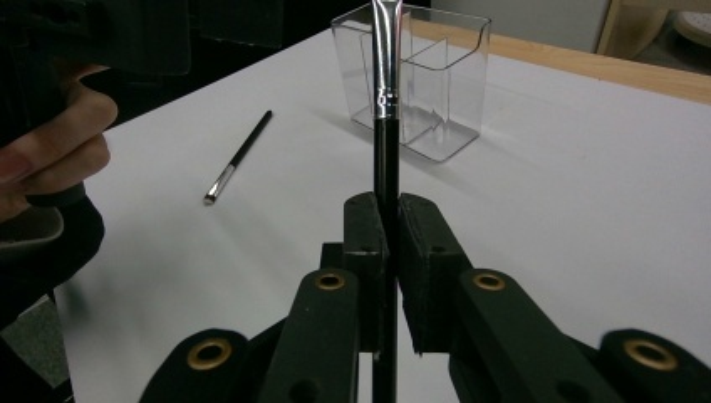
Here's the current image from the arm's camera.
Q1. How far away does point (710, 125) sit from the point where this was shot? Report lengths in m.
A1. 0.294 m

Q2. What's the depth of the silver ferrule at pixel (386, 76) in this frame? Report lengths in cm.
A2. 8.6 cm

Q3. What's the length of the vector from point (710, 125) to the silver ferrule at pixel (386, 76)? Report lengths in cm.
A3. 35.1 cm

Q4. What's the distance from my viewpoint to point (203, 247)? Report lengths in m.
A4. 0.289 m

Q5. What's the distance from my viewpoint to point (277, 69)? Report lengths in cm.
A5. 51.9 cm

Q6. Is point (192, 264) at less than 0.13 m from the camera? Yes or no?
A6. no

